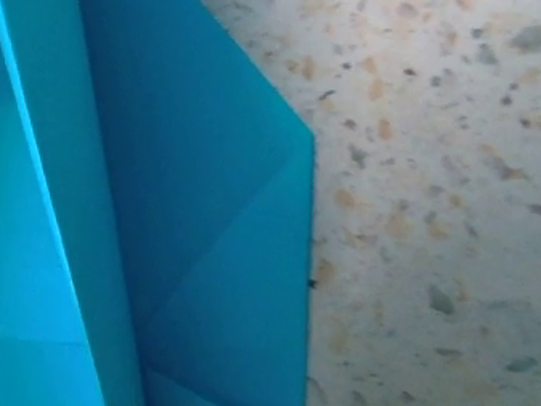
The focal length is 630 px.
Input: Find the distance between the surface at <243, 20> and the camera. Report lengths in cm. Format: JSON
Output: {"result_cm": 10.4}
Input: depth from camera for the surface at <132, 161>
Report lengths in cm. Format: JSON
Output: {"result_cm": 10.9}
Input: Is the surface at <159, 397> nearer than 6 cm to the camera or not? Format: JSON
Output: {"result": false}
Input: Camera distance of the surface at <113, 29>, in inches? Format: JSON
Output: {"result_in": 4.3}
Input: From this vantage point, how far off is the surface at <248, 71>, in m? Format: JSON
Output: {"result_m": 0.103}
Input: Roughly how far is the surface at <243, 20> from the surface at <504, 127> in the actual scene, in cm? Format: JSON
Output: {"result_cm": 4.4}
